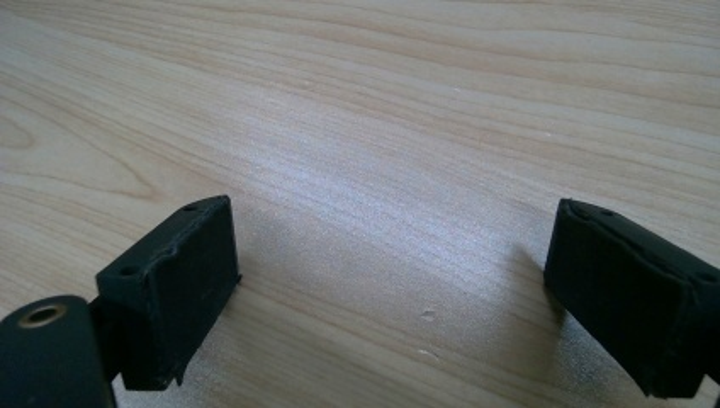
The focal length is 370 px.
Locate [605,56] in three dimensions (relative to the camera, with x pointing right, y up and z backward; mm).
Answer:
(91, 54, -136)

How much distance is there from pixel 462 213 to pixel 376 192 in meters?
0.026

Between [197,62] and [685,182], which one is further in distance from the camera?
[197,62]

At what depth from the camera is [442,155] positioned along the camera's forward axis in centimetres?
11.6

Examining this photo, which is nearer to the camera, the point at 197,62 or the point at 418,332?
the point at 418,332

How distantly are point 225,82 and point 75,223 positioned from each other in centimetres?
6.5

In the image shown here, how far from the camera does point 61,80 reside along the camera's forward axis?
0.430 ft

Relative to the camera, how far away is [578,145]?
118 mm

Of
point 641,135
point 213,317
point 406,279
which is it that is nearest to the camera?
point 213,317

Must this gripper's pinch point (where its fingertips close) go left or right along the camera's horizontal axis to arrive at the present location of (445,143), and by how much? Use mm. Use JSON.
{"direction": "right", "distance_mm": 19}

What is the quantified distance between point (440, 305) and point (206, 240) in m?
0.059

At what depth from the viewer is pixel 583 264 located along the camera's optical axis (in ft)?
0.250

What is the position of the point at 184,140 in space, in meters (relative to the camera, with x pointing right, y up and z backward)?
(-0.057, 0.021, -0.119)

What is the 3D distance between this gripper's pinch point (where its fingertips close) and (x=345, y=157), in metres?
0.025

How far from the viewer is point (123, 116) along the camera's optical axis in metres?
0.124

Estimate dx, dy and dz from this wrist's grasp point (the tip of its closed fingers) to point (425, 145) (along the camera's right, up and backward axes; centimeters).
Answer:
(1.2, 2.5, -0.6)

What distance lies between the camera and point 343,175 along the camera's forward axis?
11.3 cm

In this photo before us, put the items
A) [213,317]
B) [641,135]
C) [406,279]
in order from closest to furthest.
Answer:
[213,317], [406,279], [641,135]

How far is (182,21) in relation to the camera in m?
0.145

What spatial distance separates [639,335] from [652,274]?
0.038 ft

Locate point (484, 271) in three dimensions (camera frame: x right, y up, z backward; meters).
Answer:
(0.034, -0.018, -0.099)

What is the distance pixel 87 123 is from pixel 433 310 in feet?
0.413

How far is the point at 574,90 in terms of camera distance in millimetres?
128

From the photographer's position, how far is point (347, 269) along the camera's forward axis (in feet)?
0.328

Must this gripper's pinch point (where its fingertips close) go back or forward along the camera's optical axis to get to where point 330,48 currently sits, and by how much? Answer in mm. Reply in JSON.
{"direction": "forward", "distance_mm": 26}

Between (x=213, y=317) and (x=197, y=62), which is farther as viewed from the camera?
(x=197, y=62)

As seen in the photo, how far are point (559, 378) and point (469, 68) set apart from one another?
0.102m
